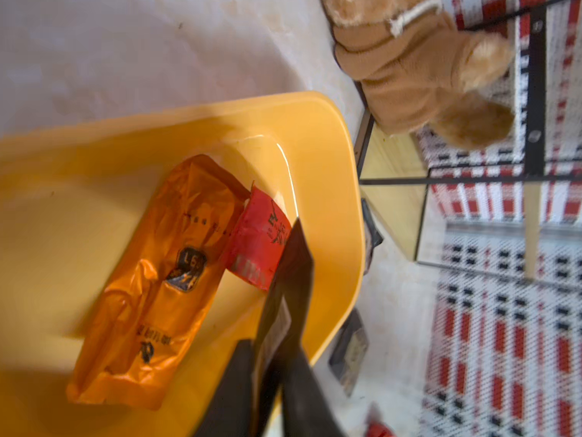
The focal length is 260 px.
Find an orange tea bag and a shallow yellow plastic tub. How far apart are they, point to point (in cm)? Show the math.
Orange tea bag: at (157, 296), depth ≈ 14.6 cm
Shallow yellow plastic tub: at (16, 216), depth ≈ 11.8 cm
Difference in the image plane ≈ 6.9 cm
Depth difference = 14.6 - 11.8 = 2.8 cm
Distance = √(difference in the image plane² + depth difference²) = √(6.9² + 2.8²) = 7.4 cm
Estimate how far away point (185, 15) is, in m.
0.176
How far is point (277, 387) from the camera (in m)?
0.068
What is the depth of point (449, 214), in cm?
73.3
